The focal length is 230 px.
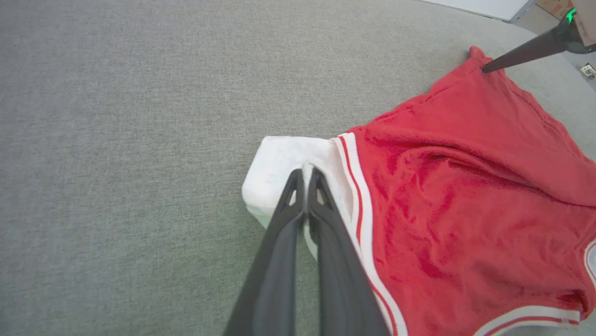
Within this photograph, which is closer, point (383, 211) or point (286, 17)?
point (383, 211)

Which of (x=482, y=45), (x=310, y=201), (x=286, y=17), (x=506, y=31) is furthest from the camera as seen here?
(x=506, y=31)

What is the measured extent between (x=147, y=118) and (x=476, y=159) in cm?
26.4

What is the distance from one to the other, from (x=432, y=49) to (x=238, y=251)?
1.094ft

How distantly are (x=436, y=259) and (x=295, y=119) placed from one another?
0.481ft

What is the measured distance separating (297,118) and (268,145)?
0.043 m

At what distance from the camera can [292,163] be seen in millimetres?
152

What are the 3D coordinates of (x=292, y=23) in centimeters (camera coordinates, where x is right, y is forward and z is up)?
(-0.5, 24.5, 14.8)

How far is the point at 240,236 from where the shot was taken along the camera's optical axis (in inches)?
5.64

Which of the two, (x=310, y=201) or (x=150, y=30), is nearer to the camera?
(x=310, y=201)

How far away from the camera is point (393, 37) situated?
28.6 centimetres

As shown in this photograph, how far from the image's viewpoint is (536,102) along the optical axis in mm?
287

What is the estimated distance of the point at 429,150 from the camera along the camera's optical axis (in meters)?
0.186

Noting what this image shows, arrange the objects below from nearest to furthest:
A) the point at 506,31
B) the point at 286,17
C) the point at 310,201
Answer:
the point at 310,201, the point at 286,17, the point at 506,31

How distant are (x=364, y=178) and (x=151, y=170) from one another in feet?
0.475

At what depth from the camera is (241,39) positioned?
213 millimetres

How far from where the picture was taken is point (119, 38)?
0.601 feet

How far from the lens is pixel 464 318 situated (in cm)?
14.9

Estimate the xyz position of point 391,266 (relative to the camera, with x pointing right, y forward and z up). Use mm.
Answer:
(63, 151, -72)

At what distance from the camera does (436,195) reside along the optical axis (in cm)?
18.1

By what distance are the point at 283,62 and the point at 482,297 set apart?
0.246 metres

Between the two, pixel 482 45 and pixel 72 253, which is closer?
pixel 72 253

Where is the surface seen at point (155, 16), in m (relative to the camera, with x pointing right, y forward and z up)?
(-0.131, 0.204, 0.132)
